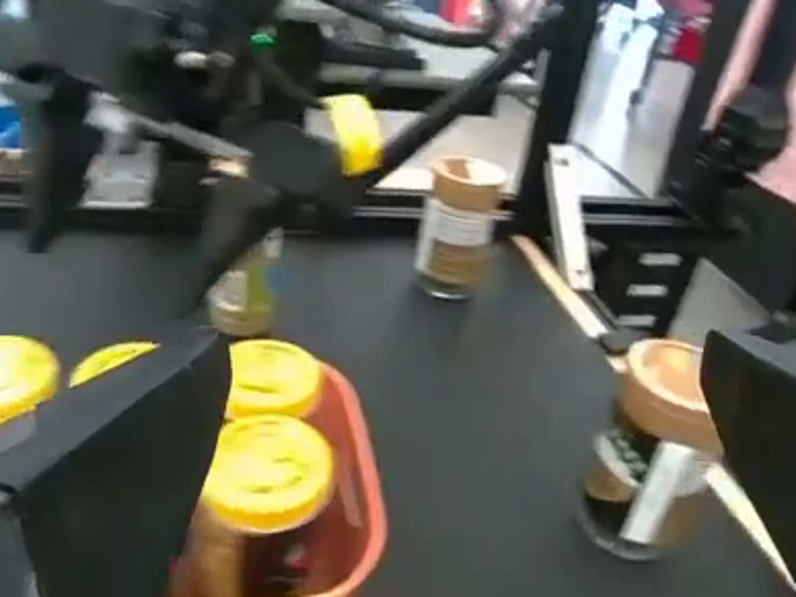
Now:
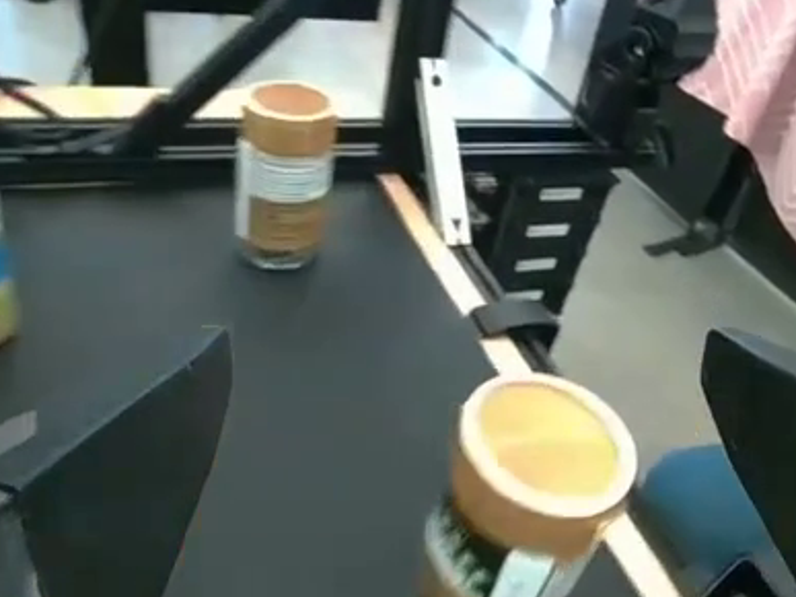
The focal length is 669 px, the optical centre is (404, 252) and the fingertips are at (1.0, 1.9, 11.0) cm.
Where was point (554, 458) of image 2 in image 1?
[687, 382]
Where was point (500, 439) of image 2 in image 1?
[654, 368]
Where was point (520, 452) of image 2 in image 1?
[664, 375]
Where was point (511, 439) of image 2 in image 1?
[660, 368]
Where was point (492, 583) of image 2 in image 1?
[647, 472]
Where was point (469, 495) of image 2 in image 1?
[634, 401]
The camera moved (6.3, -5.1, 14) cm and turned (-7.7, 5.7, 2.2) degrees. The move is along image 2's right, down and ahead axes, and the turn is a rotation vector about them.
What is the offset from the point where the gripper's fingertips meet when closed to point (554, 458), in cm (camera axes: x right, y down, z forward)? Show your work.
In image 1: (687, 382)
Lens distortion: small
Without the rotation = (687, 382) rotated by (7.7, -5.7, -2.2) degrees = (611, 278)
Parallax in y = 278 − 458 = -180 px
Pixels from centre = 278 − 252 = 26 px
Depth = (focal length × move down − pixels from centre × move ahead) ÷ parallax = (669 × (-5.1) − 26 × 14) ÷ (-180) = (-3411.9 − 364) ÷ (-180) = -3775.9 ÷ (-180) = 21.0 cm
Right of the camera = (x − centre x) × depth ÷ focal length = (554 − 404) × 21.0 ÷ 669 = 4.7 cm
Down from the camera = (y − centre y) × depth ÷ focal length = (458 − 252) × 21.0 ÷ 669 = 6.5 cm
From the fingertips = (right, down, depth) − fingertips = (4.7, 6.5, 21.0) − (1.0, 1.9, 11.0) = (3.7, 4.6, 10.0) cm
If I closed now, would that point be between the fingertips? no
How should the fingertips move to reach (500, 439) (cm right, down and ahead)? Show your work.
In image 1: (654, 368)
Lens distortion: small
Without the rotation = (654, 368) rotated by (7.7, -5.7, -2.2) degrees = (580, 267)
Parallax in y = 267 − 439 = -172 px
Pixels from centre = 267 − 252 = 15 px
Depth = (focal length × move down − pixels from centre × move ahead) ÷ parallax = (669 × (-5.1) − 15 × 14) ÷ (-172) = (-3411.9 − 210) ÷ (-172) = -3621.9 ÷ (-172) = 21.1 cm
Right of the camera = (x − centre x) × depth ÷ focal length = (500 − 404) × 21.1 ÷ 669 = 3.0 cm
Down from the camera = (y − centre y) × depth ÷ focal length = (439 − 252) × 21.1 ÷ 669 = 5.9 cm
From the fingertips = (right, down, depth) − fingertips = (3.0, 5.9, 21.1) − (1.0, 1.9, 11.0) = (2.0, 4.0, 10.1) cm
If I closed now, would that point be between the fingertips? no
